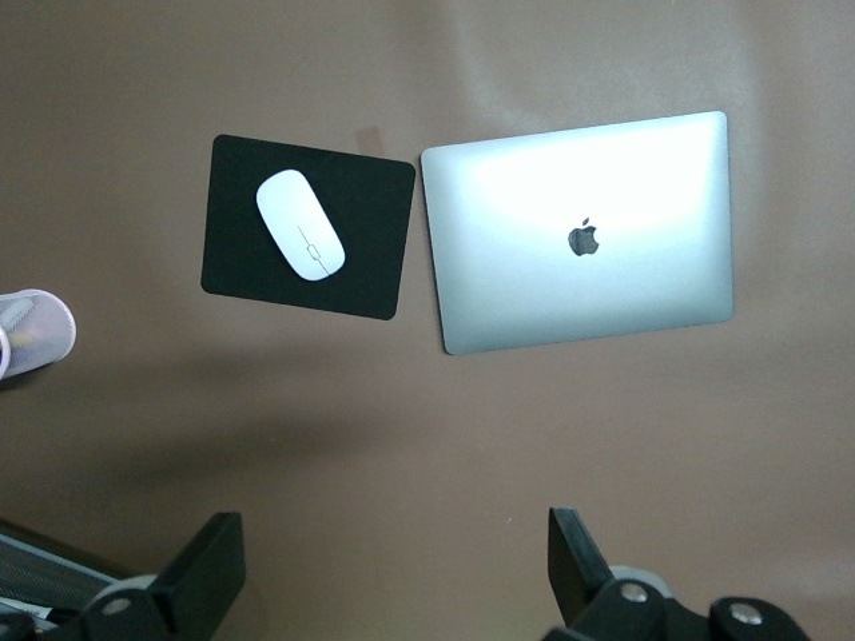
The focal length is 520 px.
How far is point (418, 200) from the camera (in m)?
0.526
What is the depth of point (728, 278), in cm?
53.1
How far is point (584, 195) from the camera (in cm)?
51.8
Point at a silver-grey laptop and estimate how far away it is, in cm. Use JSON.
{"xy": [575, 234], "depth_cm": 52.4}
